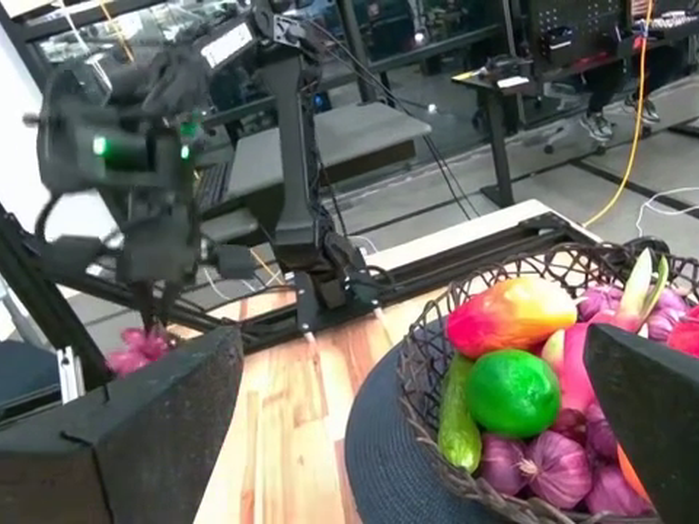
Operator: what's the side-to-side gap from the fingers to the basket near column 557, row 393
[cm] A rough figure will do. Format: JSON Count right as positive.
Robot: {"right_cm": 12}
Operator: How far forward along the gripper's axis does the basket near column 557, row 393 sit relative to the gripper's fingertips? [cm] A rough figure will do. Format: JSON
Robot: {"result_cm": 19}
